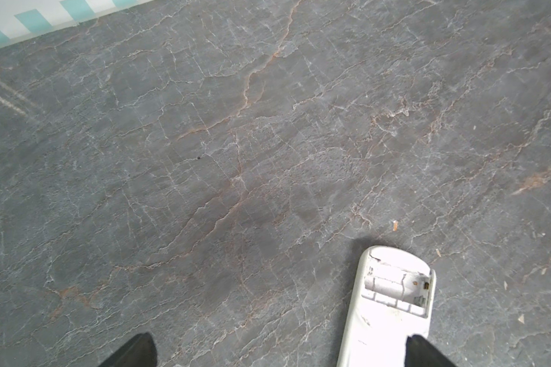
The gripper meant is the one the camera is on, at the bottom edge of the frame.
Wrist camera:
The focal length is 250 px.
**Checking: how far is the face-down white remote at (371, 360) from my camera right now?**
Roughly 183 mm.

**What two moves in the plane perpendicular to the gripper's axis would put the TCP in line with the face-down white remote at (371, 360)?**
Move 70 mm to the right and 87 mm down.

